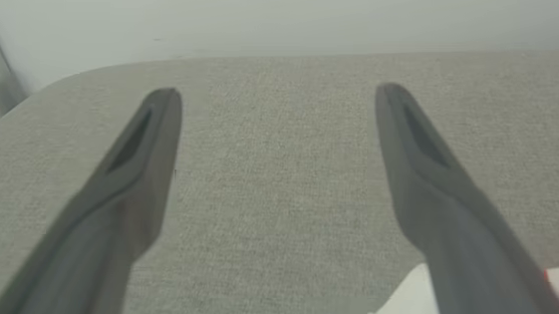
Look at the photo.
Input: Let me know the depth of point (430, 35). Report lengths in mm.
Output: 587 millimetres
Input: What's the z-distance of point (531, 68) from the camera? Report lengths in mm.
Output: 369 millimetres
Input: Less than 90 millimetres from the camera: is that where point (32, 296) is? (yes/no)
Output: Yes
